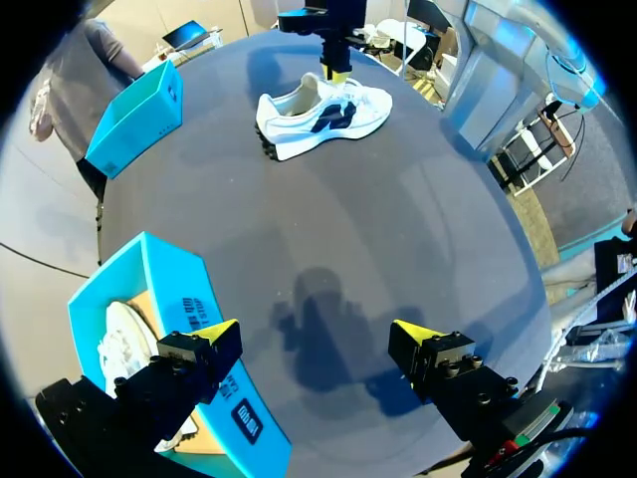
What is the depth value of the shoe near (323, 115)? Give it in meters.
It's about 0.306m away.
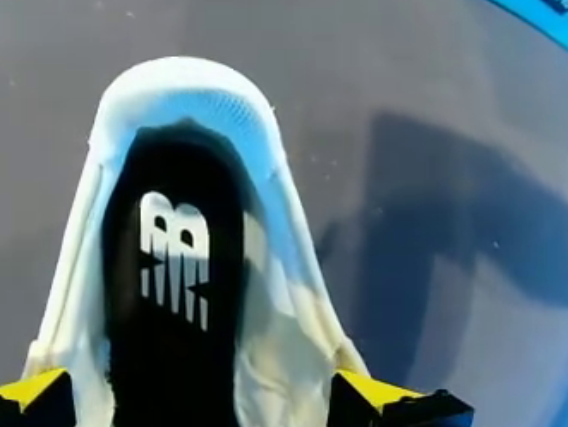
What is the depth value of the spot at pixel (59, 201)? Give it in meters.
It's about 0.166m away.
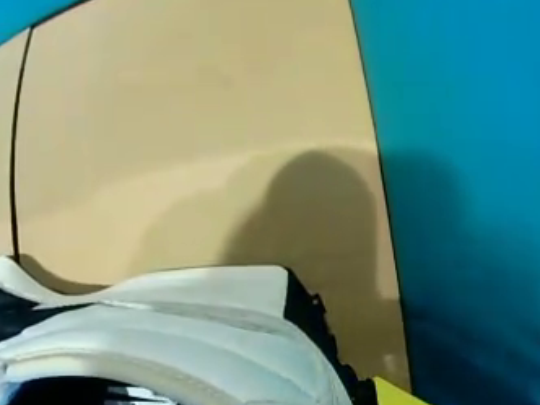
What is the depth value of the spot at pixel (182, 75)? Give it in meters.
It's about 0.166m away.
